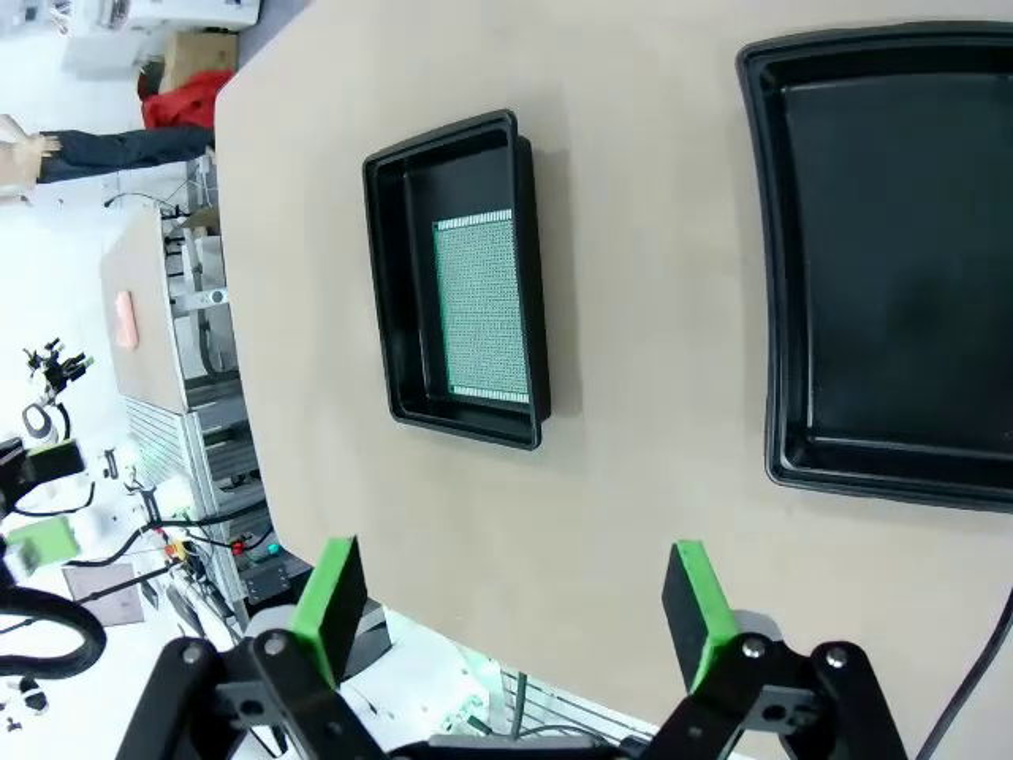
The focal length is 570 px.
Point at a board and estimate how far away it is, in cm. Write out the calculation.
Position in the image: (480, 309)
Endpoints: (471, 215), (488, 398)
Apparent span = √((488 − 471)² + (398 − 215)²) = 184 px
Real span ≈ 12.0 cm
Depth = focal length × real span / apparent span = 570 × 12.0 / 184 = 37.2 cm
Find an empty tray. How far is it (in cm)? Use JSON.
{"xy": [893, 269], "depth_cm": 19.7}
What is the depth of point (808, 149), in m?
0.207
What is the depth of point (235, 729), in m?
0.087
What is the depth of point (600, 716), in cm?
57.0
